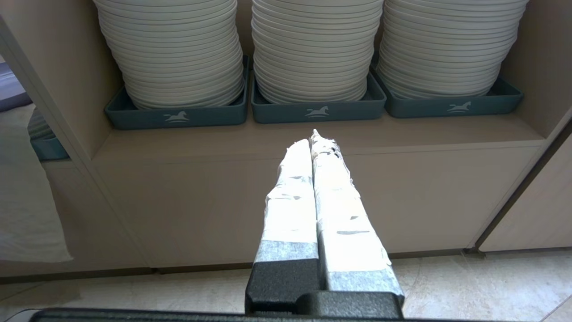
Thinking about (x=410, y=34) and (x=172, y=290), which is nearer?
(x=410, y=34)

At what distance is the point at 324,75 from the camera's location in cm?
49.5

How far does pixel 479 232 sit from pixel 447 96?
0.35 m

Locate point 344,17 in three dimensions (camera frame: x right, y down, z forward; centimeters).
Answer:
(8.7, -22.7, 44.5)

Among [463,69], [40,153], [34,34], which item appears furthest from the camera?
[463,69]

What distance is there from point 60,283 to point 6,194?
36.9cm

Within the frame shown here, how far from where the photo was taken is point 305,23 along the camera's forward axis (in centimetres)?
44.6

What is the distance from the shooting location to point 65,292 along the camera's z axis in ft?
2.34

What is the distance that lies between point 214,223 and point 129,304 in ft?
1.13

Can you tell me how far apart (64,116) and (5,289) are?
61.5cm

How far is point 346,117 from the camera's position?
54.2cm

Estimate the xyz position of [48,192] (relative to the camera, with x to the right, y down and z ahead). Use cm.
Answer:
(-42.4, 5.1, 49.7)

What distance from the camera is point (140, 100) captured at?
52.3cm

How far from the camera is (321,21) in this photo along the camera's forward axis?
444 mm

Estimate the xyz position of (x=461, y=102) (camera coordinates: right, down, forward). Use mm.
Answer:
(322, -113, 534)

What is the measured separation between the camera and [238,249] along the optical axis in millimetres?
649

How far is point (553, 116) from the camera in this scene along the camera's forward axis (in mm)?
492

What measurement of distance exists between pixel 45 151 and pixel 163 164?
0.19 m

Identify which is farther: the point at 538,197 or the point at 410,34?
the point at 538,197

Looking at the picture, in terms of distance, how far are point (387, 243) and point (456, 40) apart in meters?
0.44

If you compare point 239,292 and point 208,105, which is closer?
point 208,105

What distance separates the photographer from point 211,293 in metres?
0.69

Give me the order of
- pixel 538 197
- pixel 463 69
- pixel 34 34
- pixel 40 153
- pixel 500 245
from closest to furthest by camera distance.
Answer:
pixel 34 34 < pixel 40 153 < pixel 463 69 < pixel 538 197 < pixel 500 245
